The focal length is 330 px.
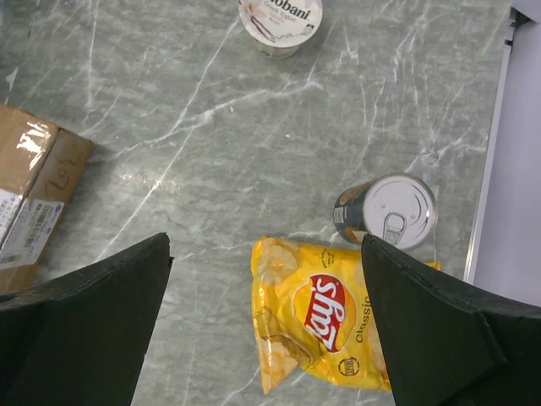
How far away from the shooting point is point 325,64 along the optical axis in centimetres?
43.1

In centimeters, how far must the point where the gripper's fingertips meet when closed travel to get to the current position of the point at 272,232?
25.9

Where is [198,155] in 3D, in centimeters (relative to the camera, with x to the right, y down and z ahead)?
(-9.6, -5.6, 40.6)

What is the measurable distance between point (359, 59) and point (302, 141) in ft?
0.448

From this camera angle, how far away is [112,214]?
0.391m

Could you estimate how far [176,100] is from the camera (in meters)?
0.408

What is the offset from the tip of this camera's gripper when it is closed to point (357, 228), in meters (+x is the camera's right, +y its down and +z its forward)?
(0.086, 0.009, 0.185)

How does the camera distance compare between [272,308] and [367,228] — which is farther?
[272,308]

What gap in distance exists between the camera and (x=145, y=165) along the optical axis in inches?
15.70

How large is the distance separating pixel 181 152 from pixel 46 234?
17.5 centimetres

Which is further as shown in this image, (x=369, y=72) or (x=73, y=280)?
(x=369, y=72)

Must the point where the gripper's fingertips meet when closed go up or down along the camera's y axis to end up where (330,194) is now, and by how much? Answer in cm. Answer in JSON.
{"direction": "up", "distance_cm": 2.6}

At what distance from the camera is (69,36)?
401 millimetres

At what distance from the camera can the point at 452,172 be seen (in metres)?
0.437

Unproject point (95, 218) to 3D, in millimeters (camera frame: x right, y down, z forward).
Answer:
(-213, 21, 389)

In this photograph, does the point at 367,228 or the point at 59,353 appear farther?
the point at 367,228

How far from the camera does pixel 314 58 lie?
1.410ft

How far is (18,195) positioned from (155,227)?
135mm

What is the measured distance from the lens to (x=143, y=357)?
0.397 ft

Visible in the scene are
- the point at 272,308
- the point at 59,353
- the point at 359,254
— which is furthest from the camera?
the point at 359,254

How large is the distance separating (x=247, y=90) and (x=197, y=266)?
22.6 centimetres

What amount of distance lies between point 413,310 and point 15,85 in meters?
0.489

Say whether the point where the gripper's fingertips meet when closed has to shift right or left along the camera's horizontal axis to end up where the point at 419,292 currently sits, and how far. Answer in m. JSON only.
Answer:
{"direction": "right", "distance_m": 0.044}

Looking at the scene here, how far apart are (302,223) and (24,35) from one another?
1.331ft

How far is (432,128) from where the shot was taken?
43.9cm

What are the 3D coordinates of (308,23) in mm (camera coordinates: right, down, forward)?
(35, -201, 375)

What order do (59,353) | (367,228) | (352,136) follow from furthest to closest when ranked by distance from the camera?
(352,136) → (367,228) → (59,353)
